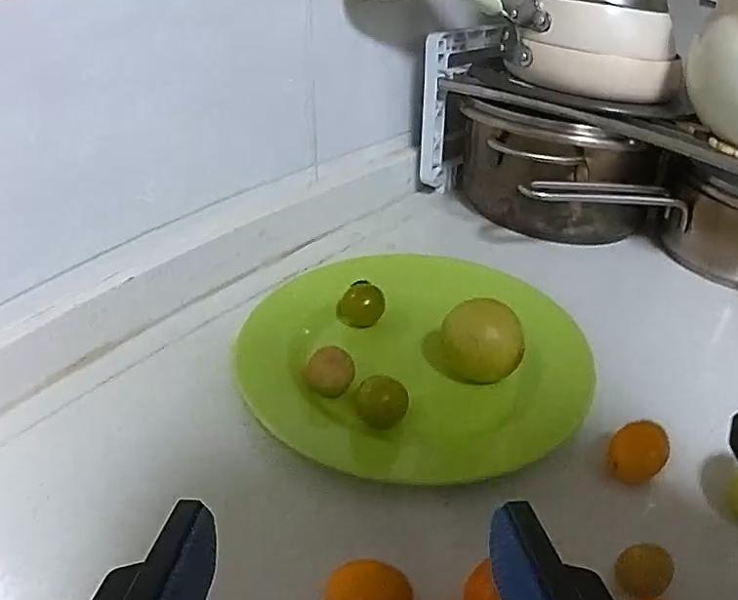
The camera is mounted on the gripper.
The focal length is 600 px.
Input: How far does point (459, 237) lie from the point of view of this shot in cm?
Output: 54 cm or so.
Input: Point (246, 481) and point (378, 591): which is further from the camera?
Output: point (246, 481)
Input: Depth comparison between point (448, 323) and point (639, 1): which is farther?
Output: Looks like point (639, 1).
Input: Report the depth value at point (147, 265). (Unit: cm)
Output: It's roughly 40 cm from the lens.
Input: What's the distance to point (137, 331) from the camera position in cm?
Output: The camera is 41 cm from point (137, 331).
